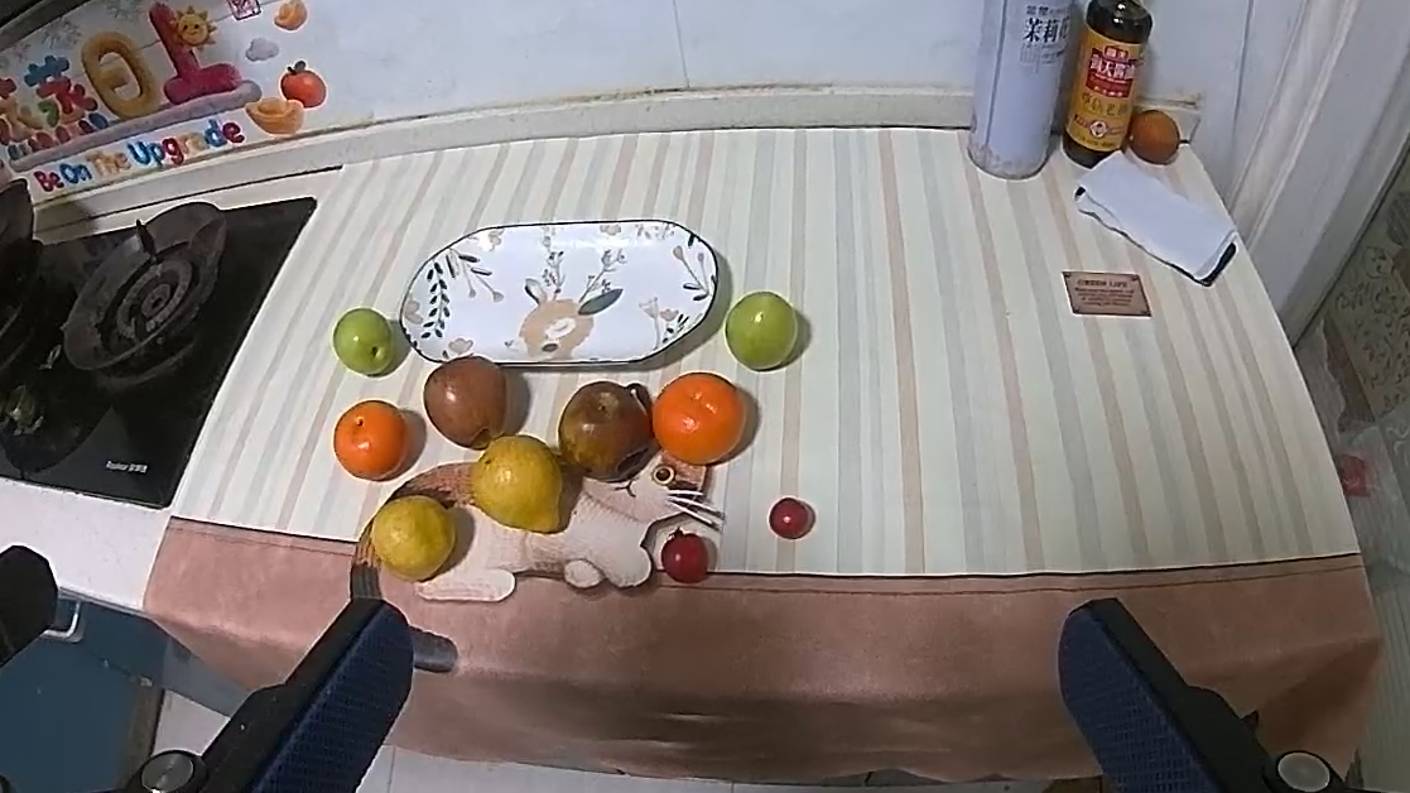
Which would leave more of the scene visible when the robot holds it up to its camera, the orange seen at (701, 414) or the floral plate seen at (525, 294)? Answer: The orange
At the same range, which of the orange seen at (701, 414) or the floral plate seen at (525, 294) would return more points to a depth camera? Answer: The floral plate
